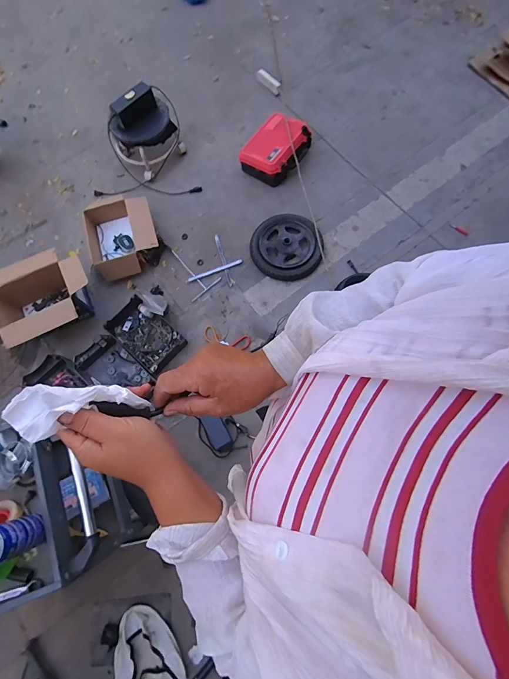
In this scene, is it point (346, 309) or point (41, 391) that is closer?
point (41, 391)

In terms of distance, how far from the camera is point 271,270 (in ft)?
5.250

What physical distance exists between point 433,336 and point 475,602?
0.156m

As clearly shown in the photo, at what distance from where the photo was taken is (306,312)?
14.16 inches

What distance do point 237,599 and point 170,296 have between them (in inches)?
57.17

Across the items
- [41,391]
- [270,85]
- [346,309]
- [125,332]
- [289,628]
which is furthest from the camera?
[270,85]

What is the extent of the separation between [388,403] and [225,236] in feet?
5.411

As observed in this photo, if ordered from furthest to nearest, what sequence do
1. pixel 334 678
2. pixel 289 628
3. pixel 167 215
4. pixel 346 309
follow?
1. pixel 167 215
2. pixel 346 309
3. pixel 289 628
4. pixel 334 678

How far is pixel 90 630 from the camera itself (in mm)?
1235

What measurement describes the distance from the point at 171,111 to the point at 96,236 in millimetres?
778

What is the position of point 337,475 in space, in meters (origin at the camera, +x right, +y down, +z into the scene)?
(0.062, 0.102, 0.247)

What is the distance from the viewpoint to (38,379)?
1.431 meters

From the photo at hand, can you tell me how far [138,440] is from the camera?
31.4 centimetres

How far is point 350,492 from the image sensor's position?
9.11 inches

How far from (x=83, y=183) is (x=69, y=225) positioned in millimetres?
263

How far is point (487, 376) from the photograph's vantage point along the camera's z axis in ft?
0.631

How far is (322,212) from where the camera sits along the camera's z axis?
1711mm

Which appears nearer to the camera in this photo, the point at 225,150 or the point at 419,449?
the point at 419,449

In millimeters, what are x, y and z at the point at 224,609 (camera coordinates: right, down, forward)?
(-28, 246, 300)

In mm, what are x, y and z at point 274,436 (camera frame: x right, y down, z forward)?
(19, 91, 311)

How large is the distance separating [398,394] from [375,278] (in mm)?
190

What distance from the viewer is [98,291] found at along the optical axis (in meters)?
1.628

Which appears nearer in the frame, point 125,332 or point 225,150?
point 125,332
